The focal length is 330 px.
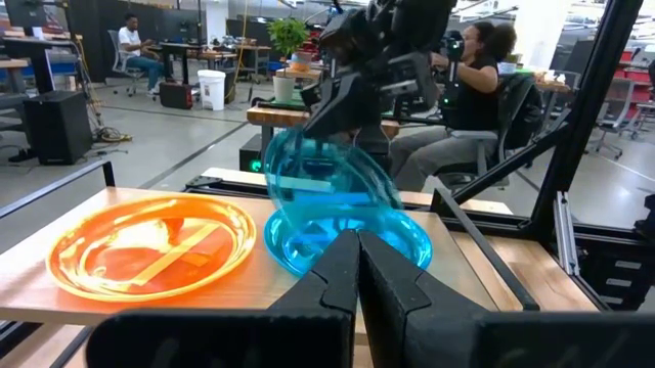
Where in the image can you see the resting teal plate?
(306, 250)

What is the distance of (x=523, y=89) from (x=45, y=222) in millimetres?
3043

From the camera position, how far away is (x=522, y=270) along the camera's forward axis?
1.886ft

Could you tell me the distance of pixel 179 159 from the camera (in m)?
3.292

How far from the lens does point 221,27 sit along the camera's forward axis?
5058mm

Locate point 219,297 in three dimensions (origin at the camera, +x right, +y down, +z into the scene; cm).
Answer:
(-8.3, 8.4, 24.8)

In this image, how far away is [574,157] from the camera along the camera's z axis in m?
0.592

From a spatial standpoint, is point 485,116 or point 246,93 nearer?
point 485,116

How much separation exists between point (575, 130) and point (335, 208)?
1.656 feet

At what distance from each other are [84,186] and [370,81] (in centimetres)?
298.2

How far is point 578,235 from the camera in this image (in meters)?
0.657

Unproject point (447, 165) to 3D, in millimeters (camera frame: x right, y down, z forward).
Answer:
(708, -129, 1985)

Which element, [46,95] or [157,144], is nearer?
[46,95]

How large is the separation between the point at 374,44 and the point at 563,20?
194.16 inches

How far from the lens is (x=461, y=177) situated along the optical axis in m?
2.050

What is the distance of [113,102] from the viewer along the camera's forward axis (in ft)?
16.513

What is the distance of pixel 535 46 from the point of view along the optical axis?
4.158 m

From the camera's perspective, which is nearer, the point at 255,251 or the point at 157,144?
the point at 255,251
